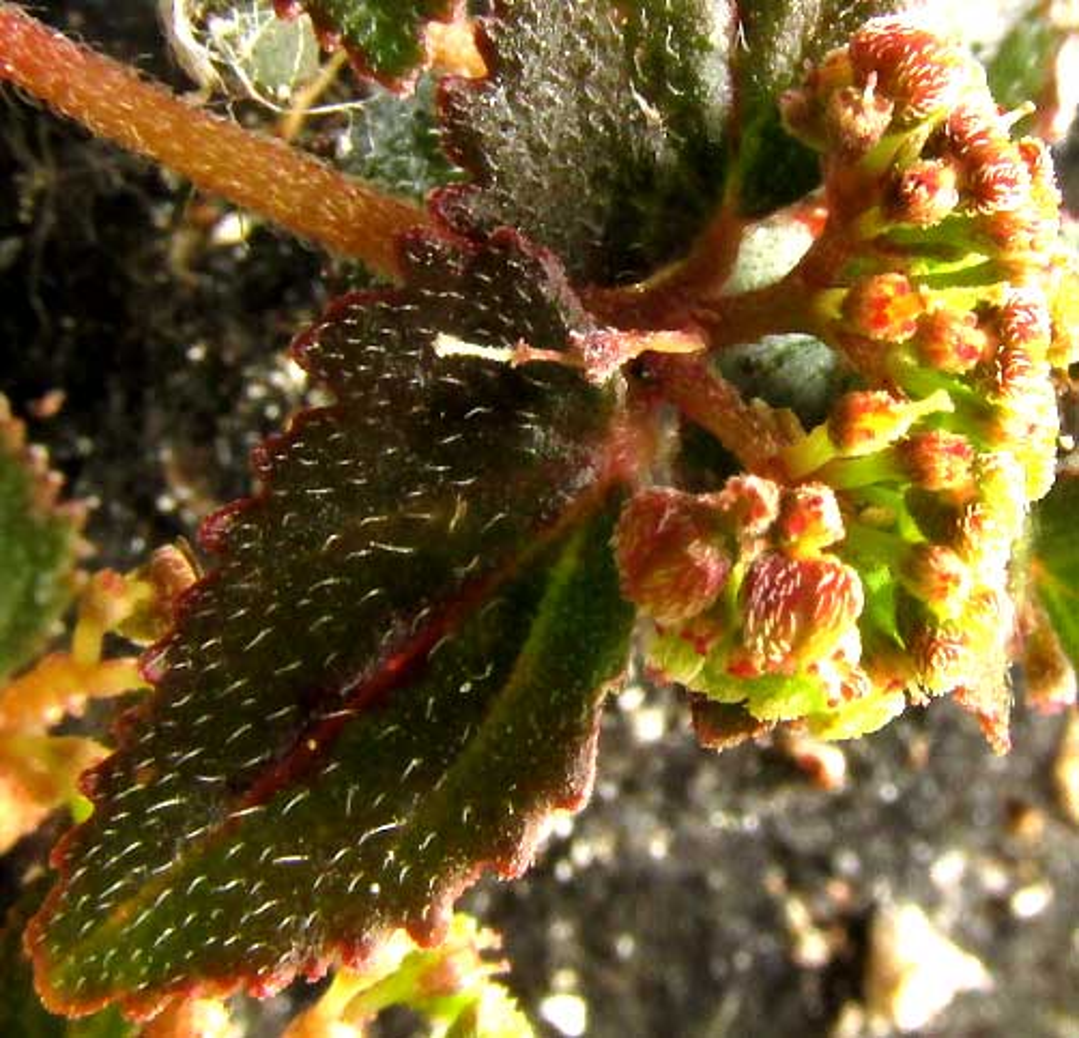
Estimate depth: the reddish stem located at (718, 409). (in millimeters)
About 41 mm.
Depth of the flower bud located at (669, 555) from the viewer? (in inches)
About 1.4 in.
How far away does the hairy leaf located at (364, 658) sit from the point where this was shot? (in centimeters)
About 3.9 cm.
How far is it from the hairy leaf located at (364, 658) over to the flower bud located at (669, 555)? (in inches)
About 0.2 in.
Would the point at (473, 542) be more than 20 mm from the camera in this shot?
Yep.
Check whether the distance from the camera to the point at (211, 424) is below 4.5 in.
Yep.
